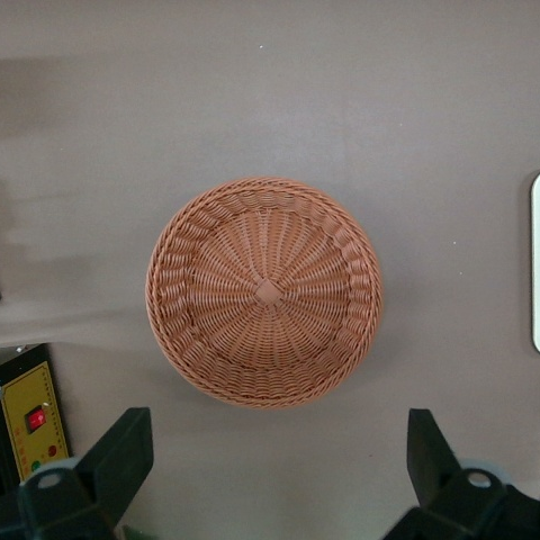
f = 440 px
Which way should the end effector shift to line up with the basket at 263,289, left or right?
left
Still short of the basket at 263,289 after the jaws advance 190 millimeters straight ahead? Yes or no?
yes
